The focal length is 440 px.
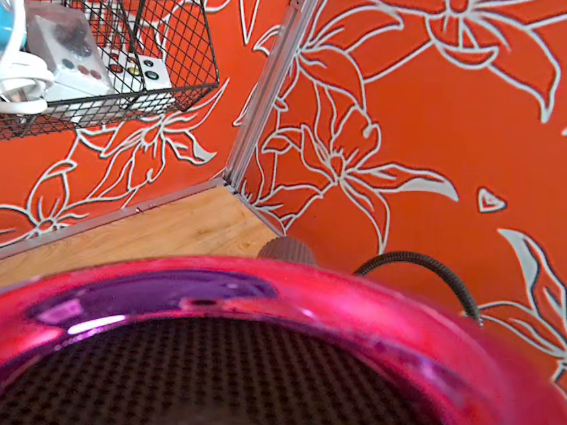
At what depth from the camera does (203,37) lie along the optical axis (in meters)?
0.714

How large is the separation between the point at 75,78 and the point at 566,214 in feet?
2.264

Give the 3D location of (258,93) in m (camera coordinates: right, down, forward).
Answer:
(-0.060, -0.224, 0.930)

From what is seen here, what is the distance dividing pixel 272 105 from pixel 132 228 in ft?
1.274

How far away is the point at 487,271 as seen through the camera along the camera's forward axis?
80.5cm

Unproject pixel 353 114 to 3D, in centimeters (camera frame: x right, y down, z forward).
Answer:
(11.5, -16.4, 86.9)

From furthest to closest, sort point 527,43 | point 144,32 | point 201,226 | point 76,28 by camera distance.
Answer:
point 201,226, point 527,43, point 144,32, point 76,28

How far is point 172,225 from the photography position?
0.798 metres

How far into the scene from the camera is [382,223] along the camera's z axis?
0.884 meters

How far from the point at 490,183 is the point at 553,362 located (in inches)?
11.20

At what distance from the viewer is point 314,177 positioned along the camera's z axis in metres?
0.940

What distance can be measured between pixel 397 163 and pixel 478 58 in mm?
185

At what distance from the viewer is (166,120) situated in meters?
0.759

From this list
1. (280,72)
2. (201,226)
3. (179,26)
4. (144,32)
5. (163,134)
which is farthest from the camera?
(280,72)

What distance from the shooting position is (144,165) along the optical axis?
2.544 feet

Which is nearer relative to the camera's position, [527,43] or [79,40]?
[79,40]

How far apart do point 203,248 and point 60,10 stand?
18.00 inches

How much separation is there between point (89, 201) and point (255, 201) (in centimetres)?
41.4

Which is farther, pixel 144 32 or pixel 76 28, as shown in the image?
pixel 144 32

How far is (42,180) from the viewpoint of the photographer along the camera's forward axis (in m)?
0.607

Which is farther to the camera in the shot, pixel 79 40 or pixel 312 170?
pixel 312 170

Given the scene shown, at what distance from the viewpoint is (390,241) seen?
884 mm

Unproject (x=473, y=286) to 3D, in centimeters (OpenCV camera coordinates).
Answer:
(30.9, 12.1, 82.3)
